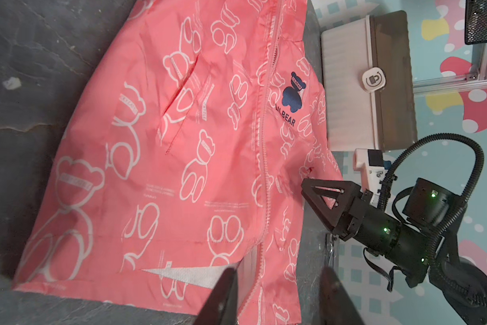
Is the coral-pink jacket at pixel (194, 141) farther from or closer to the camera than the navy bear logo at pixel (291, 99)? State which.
Closer
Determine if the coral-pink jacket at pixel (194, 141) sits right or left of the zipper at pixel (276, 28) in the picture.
Left
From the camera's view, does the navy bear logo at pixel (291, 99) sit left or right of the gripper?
Right
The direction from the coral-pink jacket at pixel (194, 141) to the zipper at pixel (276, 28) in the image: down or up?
Up
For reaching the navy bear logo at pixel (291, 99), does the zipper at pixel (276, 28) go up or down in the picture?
Down
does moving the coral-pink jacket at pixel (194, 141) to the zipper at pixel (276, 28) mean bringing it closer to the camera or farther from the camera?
Farther
